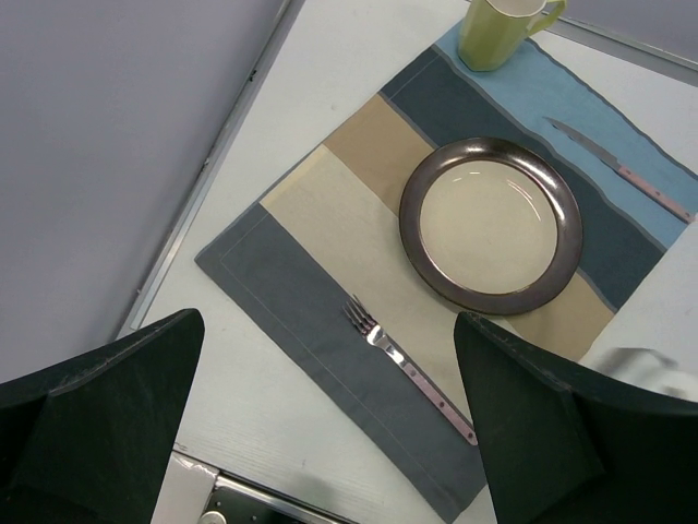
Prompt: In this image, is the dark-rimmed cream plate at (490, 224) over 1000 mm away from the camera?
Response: No

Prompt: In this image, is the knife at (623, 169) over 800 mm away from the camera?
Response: No

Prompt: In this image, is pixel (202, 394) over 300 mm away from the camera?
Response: Yes

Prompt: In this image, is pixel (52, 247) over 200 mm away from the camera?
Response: Yes

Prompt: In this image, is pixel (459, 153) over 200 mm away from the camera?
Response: Yes

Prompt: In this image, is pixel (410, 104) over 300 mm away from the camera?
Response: Yes

